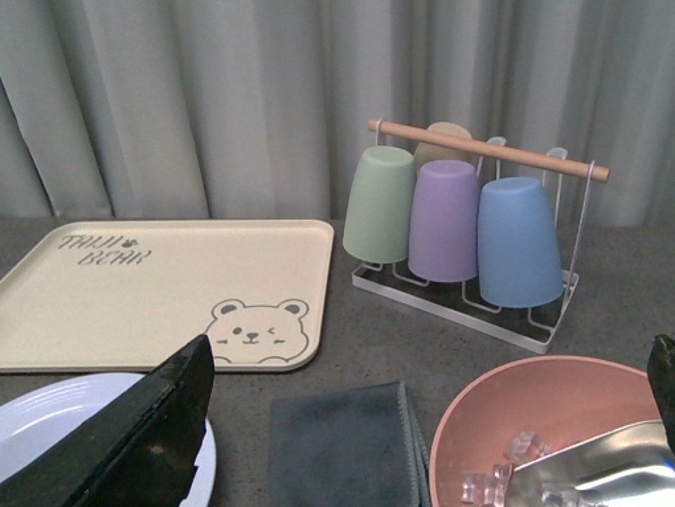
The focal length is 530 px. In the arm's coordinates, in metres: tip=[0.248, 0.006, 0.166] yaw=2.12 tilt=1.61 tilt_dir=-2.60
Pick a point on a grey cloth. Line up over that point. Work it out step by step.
Grey cloth: pixel (348, 458)
Going straight down, the gripper lands: below the image
Error right in the image: about -0.038 m
Error up in the image: about 0.199 m
Image right, in the arm's axes = (cos(yaw), sin(yaw)) = (cos(2.12), sin(2.12)) = (-0.522, 0.853)
Image up, in the arm's axes = (-sin(yaw), cos(yaw)) = (-0.853, -0.522)
Move = error right * image right + error up * image up = -0.038 * (-0.522, 0.853) + 0.199 * (-0.853, -0.522) = (-0.150, -0.136) m
Target = tip + move = (0.248, 0.006) + (-0.150, -0.136) = (0.098, -0.130) m
Distance to move = sqrt((-0.150)^2 + (-0.136)^2) = 0.202 m
Already lined up (within 0.02 m)? 0.202 >= 0.02, so no
